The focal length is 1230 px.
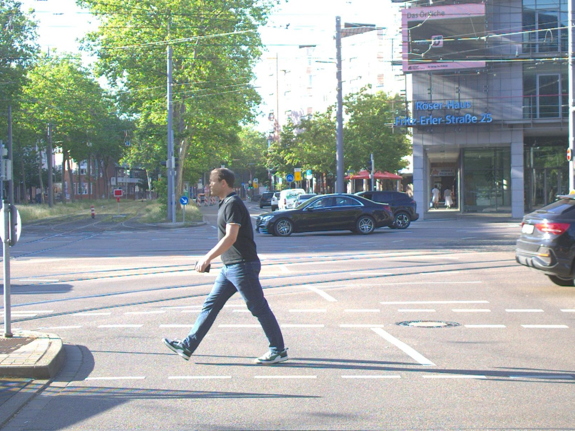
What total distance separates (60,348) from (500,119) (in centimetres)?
5228

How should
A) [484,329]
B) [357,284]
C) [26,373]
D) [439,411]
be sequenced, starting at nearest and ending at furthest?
[439,411] < [26,373] < [484,329] < [357,284]

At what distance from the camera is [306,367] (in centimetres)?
1097

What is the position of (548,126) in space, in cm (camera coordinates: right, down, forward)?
(1325, -449, 6255)

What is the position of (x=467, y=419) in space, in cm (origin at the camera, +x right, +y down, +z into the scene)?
(122, 138, 837)

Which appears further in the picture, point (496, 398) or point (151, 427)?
point (496, 398)

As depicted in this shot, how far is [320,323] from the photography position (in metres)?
14.8

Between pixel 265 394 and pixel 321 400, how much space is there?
1.62ft

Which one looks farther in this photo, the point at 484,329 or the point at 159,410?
the point at 484,329

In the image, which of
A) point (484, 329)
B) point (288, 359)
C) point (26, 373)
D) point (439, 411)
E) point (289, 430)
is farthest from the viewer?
point (484, 329)

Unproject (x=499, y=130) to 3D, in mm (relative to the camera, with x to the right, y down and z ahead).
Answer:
(10888, -4316, 63214)

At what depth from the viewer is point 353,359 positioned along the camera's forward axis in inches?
453

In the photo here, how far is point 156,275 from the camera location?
2341 centimetres

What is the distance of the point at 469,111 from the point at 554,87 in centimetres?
1110

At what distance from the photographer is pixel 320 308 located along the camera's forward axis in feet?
54.2

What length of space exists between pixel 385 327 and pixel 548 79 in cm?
5039

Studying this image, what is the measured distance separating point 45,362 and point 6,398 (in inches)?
50.9

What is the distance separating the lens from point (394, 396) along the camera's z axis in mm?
9327

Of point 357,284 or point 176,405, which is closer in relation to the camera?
point 176,405

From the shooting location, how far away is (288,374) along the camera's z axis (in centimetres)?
1059

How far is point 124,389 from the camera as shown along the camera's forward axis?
32.0 feet

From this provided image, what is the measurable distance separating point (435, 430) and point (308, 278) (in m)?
14.3

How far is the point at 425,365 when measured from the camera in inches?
437
